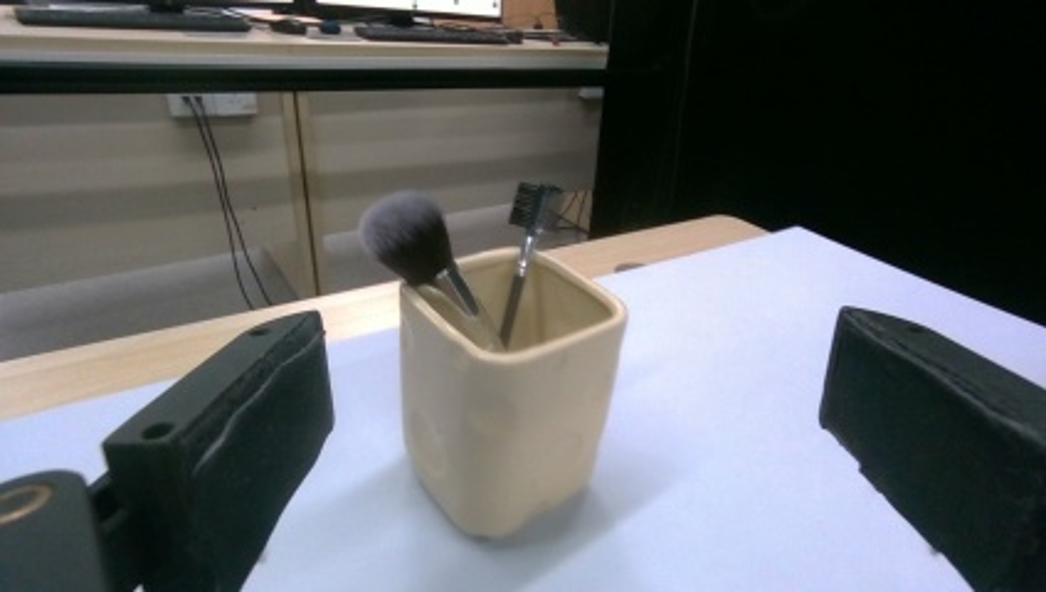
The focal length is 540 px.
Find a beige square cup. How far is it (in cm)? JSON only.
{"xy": [502, 408], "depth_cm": 20.3}
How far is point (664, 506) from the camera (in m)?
0.276
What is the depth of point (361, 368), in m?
0.350
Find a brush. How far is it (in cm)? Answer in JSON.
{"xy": [405, 235], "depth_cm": 20.9}
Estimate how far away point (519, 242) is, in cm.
201.5
